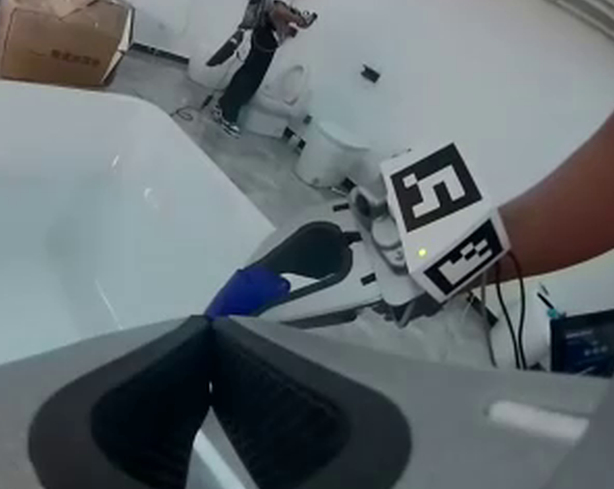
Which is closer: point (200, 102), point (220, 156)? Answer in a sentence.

When point (200, 102) and point (220, 156) are compared by distance to the camera, the closer is point (220, 156).

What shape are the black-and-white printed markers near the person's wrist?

The printed markers are square.

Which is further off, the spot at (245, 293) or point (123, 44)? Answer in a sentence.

When the spot at (245, 293) and point (123, 44) are compared by camera distance, the farther is point (123, 44).

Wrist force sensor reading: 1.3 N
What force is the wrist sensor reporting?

1.3 N

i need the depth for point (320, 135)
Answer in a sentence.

The camera depth at point (320, 135) is 2.63 m.

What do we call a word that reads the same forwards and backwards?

A word that reads the same both ways is called a palindrome.

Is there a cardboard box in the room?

Yes, there is a cardboard box in the room.

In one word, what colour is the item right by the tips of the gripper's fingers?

Blue

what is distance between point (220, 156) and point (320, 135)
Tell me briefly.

Straight-line distance, point (220, 156) to point (320, 135): 0.91 m.

